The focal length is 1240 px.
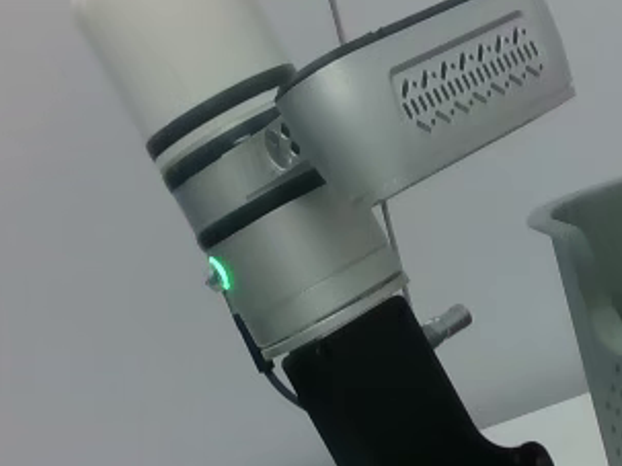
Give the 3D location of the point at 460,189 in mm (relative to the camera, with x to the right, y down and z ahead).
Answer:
(101, -29, 839)

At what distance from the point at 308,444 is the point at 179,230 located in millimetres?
170

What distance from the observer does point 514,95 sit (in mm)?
403

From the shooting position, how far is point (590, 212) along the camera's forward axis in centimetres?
53.3

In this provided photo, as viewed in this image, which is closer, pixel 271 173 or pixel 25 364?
pixel 271 173

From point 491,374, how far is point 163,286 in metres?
0.237

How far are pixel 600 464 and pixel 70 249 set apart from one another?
35.4cm

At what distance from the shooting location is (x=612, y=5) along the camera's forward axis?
33.13 inches

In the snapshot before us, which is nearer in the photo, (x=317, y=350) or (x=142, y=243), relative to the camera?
(x=317, y=350)

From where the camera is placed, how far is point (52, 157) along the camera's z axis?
0.785 meters

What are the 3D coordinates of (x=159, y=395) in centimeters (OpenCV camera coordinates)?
(-10.0, 10.6, 81.6)

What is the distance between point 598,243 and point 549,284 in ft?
1.078

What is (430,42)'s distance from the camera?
39.0 centimetres

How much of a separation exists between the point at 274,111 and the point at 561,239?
11.9cm

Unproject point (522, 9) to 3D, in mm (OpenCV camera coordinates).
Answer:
(69, -73, 409)

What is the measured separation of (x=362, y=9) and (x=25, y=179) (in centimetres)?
23.8

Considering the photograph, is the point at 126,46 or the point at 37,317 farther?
the point at 37,317

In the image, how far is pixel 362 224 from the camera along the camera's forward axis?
42.7 cm

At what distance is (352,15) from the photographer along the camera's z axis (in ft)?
2.657

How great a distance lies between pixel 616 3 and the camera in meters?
0.842

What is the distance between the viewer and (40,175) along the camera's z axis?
0.786 m
